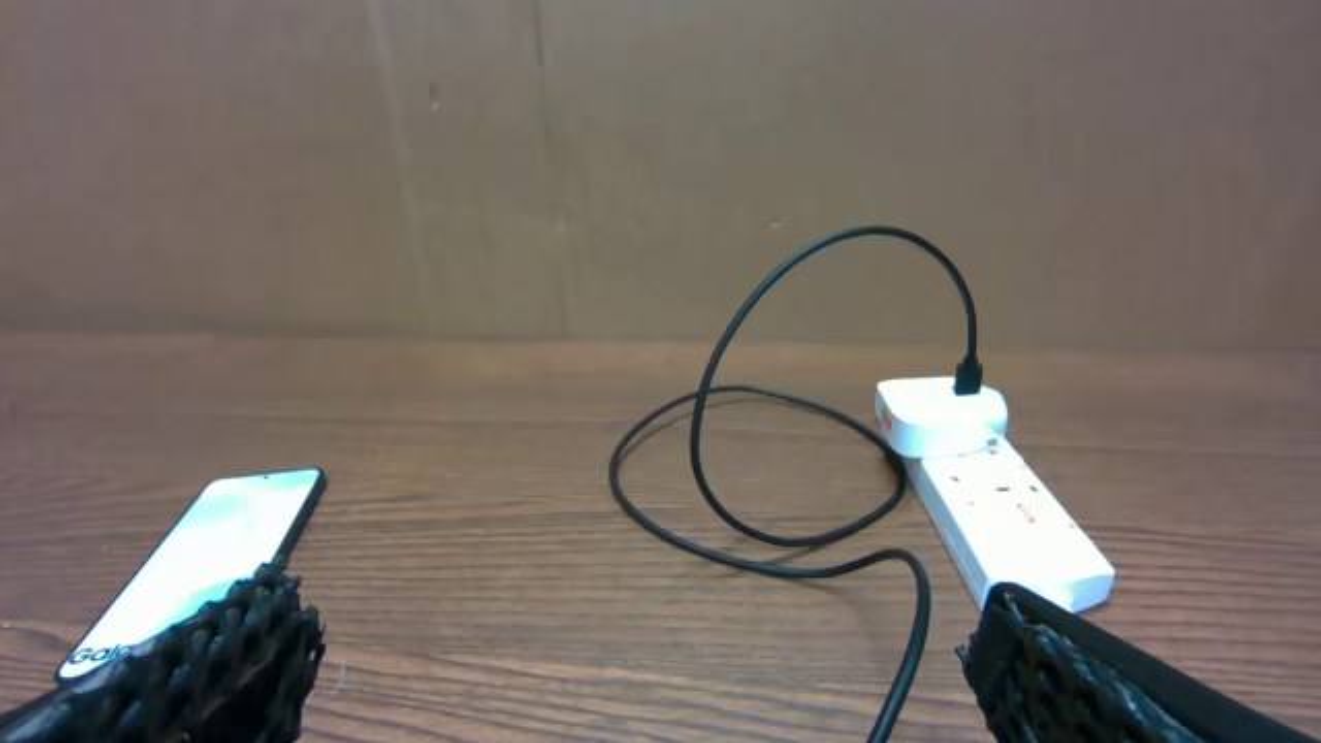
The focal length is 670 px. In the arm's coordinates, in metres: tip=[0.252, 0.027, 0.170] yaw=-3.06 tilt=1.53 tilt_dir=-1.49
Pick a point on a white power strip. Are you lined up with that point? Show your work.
White power strip: at (1016, 543)
Spot straight below the gripper: below the picture
Offset right in the picture ≈ 0.174 m
Offset up in the picture ≈ 0.189 m
Picture right, in the arm's axes = (cos(yaw), sin(yaw)) = (cos(-3.06), sin(-3.06)) = (-0.997, -0.082)
Picture up, in the arm's axes = (-sin(yaw), cos(yaw)) = (0.082, -0.997)
Move = offset right · picture right + offset up · picture up = 0.174 · (-0.997, -0.082) + 0.189 · (0.082, -0.997) = (-0.158, -0.203) m
New position = tip + move = (0.252, 0.027) + (-0.158, -0.203) = (0.094, -0.176) m
Length of the move = √((-0.158)² + (-0.203)²) = 0.257 m
Lined up (within 0.02 m)? 0.257 ≥ 0.02, so no
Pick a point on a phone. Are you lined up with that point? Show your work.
Phone: at (236, 529)
Spot straight below the gripper: below the picture
Offset right in the picture ≈ -0.254 m
Offset up in the picture ≈ 0.239 m
Picture right, in the arm's axes = (cos(yaw), sin(yaw)) = (cos(-3.06), sin(-3.06)) = (-0.997, -0.082)
Picture up, in the arm's axes = (-sin(yaw), cos(yaw)) = (0.082, -0.997)
Move = offset right · picture right + offset up · picture up = -0.254 · (-0.997, -0.082) + 0.239 · (0.082, -0.997) = (0.273, -0.217) m
New position = tip + move = (0.252, 0.027) + (0.273, -0.217) = (0.525, -0.190) m
Length of the move = √(0.273² + (-0.217)²) = 0.349 m
Lined up (within 0.02 m)? 0.349 ≥ 0.02, so no
